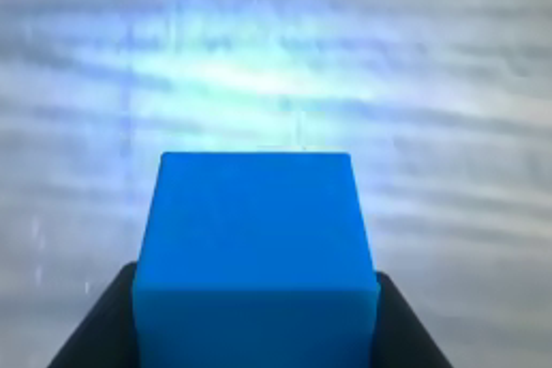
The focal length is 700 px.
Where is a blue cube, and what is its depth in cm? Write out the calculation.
Pixel: (253, 281)
Edge pixels: (133, 300), (377, 300)
Size in the image = 377 - 133 = 244 px
Physical size ≈ 2.6 cm
Distance from the camera = focal length * physical size / size in the image = 700 * 2.6 / 244 = 7.5 cm
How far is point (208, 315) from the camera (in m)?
0.074
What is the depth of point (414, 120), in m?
0.166
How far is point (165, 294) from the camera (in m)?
0.073
